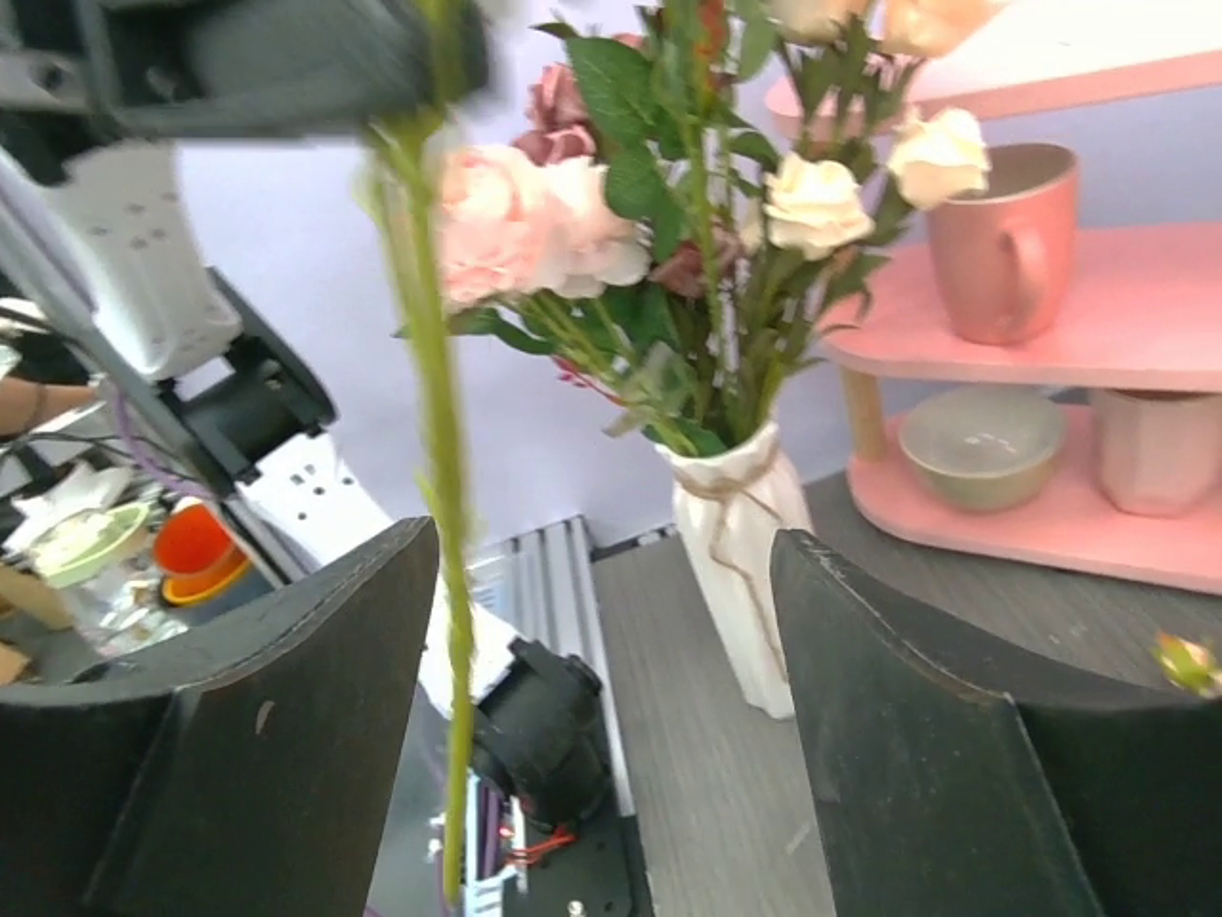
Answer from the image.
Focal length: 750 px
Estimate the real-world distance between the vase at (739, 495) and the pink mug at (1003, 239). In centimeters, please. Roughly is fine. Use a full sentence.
The Euclidean distance from the vase at (739, 495) to the pink mug at (1003, 239) measures 20 cm.
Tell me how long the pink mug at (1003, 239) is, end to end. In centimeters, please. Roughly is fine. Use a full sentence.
End to end, the pink mug at (1003, 239) spans about 12 cm.
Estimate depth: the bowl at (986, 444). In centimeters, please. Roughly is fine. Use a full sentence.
From the viewpoint of this photo, the bowl at (986, 444) is 60 cm away.
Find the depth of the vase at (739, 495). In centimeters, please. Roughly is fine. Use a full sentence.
Measured from the camera, the vase at (739, 495) is 42 cm away.
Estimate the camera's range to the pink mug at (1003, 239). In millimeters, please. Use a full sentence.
Looking through the camera, the pink mug at (1003, 239) is about 414 mm away.
